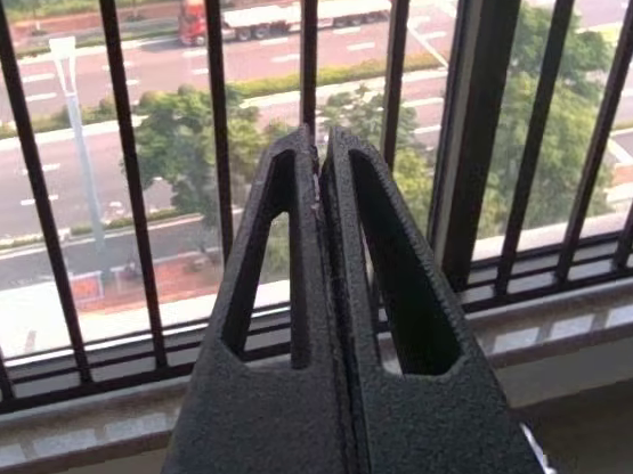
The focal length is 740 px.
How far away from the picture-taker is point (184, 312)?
1.446 m

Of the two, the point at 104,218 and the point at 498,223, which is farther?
the point at 498,223

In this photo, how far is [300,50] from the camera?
3.507 ft

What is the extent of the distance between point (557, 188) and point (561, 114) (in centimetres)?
18.8

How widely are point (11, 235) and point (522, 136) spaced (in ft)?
2.927

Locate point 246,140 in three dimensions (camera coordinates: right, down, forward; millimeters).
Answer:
(-111, -155, 1179)

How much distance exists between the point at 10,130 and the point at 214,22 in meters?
0.337

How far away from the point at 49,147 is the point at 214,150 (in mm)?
256

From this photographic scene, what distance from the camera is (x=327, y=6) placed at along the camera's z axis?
3.400 ft

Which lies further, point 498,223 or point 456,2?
point 498,223

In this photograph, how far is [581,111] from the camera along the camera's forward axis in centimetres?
134.5

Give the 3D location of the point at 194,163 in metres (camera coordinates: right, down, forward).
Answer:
(-0.197, -0.120, 1.192)

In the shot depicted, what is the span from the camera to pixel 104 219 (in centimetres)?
123.0

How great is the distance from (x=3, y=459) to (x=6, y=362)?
0.171 meters

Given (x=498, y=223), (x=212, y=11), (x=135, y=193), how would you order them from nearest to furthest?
1. (x=212, y=11)
2. (x=135, y=193)
3. (x=498, y=223)

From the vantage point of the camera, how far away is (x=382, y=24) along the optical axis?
1085mm

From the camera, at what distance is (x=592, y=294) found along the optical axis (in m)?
1.615

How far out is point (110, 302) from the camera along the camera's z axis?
4.564 ft

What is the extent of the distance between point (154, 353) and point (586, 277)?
34.39 inches

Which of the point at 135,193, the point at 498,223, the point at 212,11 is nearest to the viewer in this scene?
the point at 212,11

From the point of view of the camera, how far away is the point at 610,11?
119.9 centimetres

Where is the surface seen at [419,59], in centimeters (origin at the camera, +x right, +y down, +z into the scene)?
(16.1, -28.1, 117.7)

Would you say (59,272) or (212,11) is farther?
(59,272)
